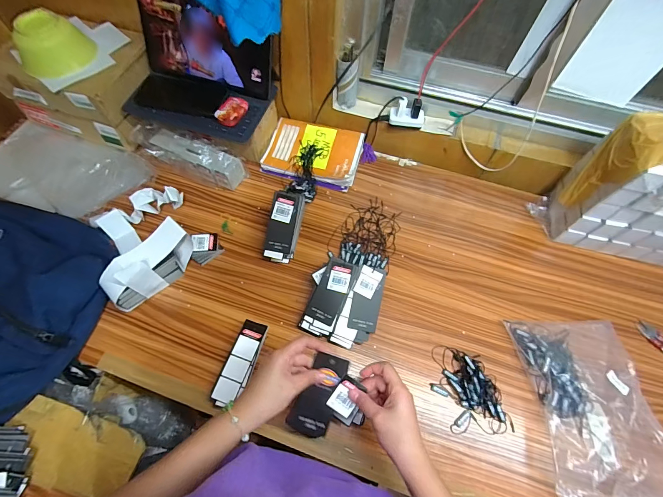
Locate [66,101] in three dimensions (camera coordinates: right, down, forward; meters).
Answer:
(-0.529, -0.293, 0.644)

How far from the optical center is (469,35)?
0.608 m

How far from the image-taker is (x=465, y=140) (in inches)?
26.85

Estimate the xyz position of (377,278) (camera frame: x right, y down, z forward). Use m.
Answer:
(0.080, 0.052, 0.558)

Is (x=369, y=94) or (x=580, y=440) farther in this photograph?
(x=369, y=94)

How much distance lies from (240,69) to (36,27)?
36.3 centimetres

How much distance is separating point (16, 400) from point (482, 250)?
81.5cm

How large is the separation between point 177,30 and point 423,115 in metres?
0.509

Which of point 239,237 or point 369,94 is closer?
point 239,237

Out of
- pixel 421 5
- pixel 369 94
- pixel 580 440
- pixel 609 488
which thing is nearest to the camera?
pixel 609 488

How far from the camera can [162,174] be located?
2.234ft

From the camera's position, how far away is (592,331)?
0.564 m

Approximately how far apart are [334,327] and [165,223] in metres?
0.336

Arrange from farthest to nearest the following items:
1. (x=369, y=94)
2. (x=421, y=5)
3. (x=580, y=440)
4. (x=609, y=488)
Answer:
(x=369, y=94)
(x=421, y=5)
(x=580, y=440)
(x=609, y=488)

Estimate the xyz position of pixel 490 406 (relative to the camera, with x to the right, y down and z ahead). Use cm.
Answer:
(24.9, 24.9, 50.8)

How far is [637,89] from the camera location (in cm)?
56.2

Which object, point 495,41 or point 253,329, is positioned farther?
point 495,41

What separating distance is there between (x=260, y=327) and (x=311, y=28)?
533 millimetres

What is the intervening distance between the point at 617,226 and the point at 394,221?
0.391 m

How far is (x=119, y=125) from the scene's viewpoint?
0.670 metres

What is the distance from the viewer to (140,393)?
61.2 cm

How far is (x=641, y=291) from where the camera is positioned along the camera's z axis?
2.068 feet

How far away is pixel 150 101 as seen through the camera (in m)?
0.721
